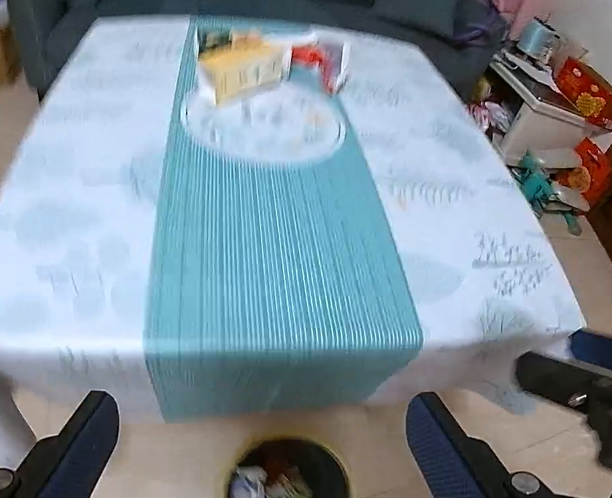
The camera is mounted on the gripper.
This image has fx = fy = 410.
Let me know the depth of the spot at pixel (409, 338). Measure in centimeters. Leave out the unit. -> 33.9
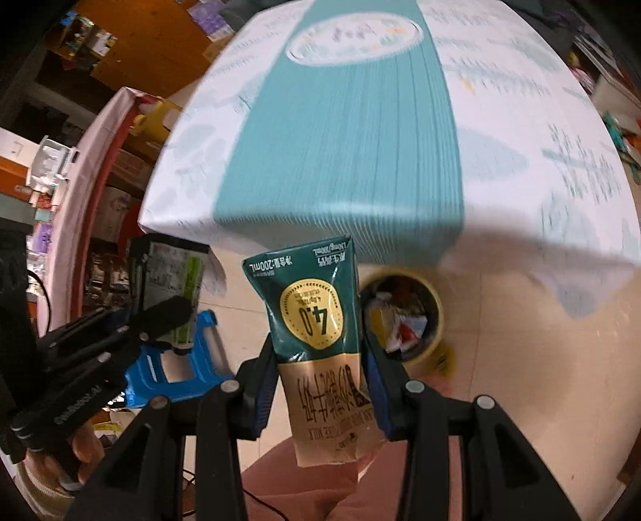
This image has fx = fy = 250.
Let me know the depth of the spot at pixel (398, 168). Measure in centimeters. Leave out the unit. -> 17.4
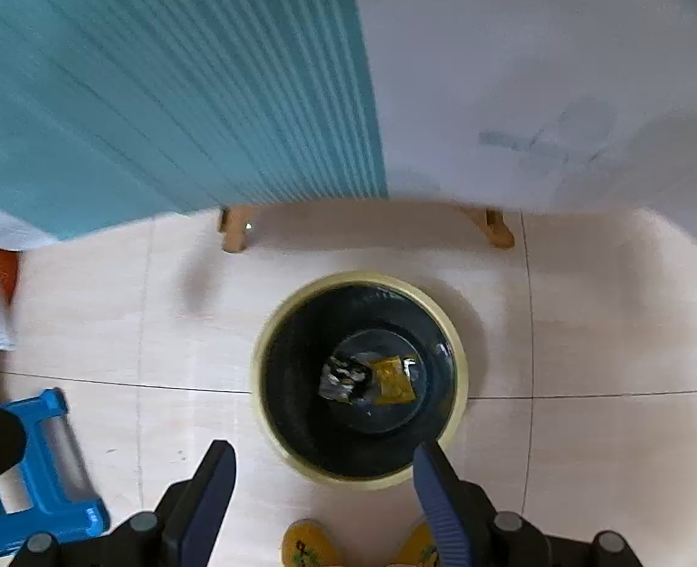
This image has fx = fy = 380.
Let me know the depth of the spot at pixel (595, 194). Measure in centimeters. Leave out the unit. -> 14.0
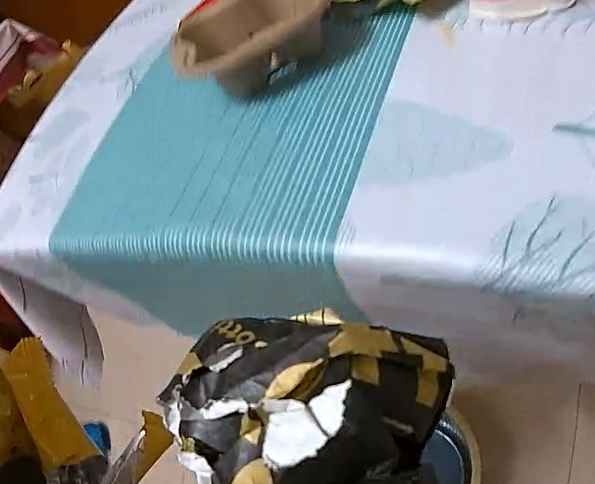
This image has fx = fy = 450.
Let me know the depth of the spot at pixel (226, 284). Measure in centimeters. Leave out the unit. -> 25.7
